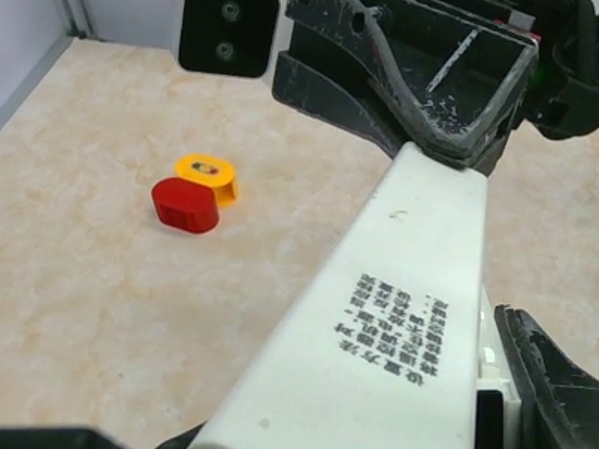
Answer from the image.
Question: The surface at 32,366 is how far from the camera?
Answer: 58.7 centimeters

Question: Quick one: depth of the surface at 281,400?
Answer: 7.8 centimeters

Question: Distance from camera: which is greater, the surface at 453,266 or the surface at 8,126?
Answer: The surface at 8,126

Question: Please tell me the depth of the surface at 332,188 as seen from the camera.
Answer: 71.0 centimeters

